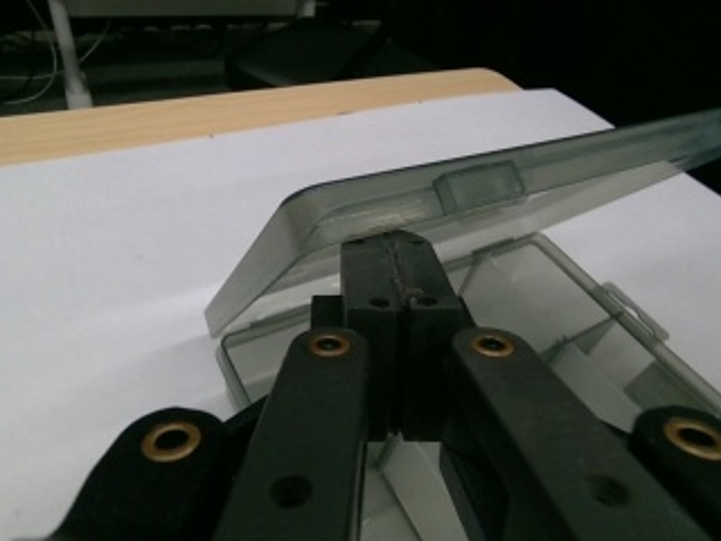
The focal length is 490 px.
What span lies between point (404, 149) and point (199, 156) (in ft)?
0.533

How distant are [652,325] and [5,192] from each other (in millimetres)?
381

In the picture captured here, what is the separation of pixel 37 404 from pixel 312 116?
337mm

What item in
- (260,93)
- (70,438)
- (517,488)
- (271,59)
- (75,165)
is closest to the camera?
(517,488)

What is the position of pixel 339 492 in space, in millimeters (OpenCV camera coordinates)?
(-2, 23, 50)

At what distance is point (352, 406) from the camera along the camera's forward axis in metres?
0.062

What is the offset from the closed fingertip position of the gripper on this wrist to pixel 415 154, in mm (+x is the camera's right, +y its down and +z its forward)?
(38, -102, 288)

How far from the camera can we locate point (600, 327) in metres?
0.250

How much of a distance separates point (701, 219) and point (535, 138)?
15.5cm

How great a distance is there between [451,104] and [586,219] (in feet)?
0.572

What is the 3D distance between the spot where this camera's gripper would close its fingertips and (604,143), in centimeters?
7.6

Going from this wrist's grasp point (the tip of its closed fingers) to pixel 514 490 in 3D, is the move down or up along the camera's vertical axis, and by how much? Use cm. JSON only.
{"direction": "down", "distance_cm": 1.7}

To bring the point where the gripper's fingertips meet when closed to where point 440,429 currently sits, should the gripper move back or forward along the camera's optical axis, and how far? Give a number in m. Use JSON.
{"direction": "back", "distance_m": 0.030}

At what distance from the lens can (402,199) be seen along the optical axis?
3.65 inches

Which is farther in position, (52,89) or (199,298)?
(52,89)

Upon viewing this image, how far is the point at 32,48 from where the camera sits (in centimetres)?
161.5

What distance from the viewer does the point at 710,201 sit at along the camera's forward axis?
44.2cm

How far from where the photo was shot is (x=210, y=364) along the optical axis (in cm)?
23.9

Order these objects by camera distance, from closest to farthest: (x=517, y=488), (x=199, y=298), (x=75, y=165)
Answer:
(x=517, y=488)
(x=199, y=298)
(x=75, y=165)

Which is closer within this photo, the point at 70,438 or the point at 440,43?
the point at 70,438

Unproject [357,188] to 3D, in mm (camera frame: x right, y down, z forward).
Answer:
(-1, -15, 88)

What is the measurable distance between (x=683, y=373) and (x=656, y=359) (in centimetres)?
1.3

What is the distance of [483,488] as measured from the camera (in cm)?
6.9

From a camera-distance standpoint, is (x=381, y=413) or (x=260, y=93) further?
(x=260, y=93)

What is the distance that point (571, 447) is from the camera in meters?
0.055

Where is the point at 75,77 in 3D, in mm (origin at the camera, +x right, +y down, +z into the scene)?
(-836, -564, 1403)

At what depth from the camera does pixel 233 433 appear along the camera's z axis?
0.213ft
